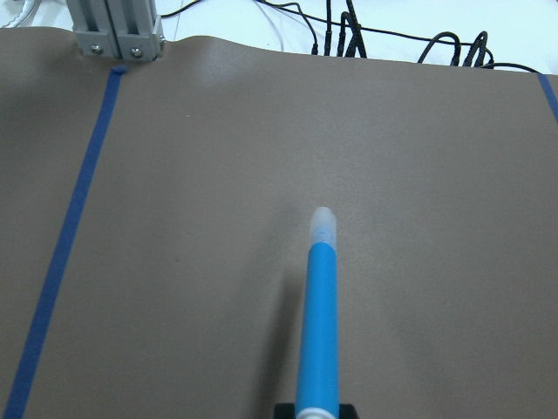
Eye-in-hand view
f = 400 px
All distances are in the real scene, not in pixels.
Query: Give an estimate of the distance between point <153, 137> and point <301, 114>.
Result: Approx. 12 cm.
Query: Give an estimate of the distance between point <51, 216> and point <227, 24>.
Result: Approx. 40 cm.
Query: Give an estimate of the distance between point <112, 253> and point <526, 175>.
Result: Approx. 33 cm.
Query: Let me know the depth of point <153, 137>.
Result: Approx. 31 cm.
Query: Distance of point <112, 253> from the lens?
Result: Approx. 26 cm.
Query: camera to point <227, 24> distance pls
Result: Approx. 56 cm.
